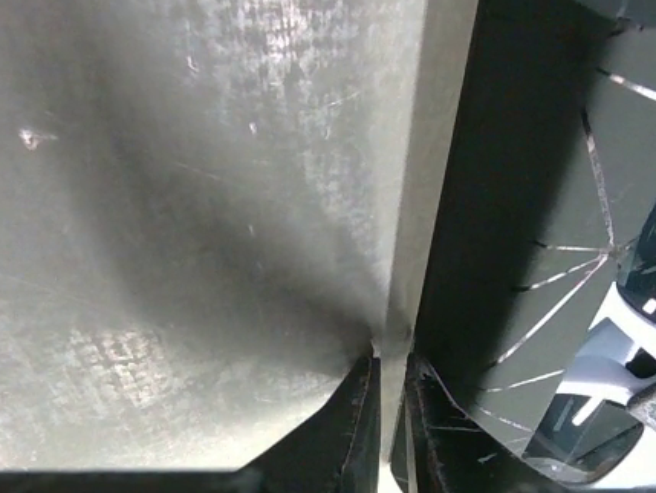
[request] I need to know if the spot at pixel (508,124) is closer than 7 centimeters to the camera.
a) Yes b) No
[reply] b)
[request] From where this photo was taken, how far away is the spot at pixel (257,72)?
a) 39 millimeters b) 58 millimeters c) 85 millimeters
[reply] c)
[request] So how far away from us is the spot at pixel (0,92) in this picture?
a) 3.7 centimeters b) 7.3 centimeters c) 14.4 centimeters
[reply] b)
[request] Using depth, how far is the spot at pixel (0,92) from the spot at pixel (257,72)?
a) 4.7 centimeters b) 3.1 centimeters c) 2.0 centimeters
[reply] b)
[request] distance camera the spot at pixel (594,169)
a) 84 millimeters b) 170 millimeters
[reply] a)
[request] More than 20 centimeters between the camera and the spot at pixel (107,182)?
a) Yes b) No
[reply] b)
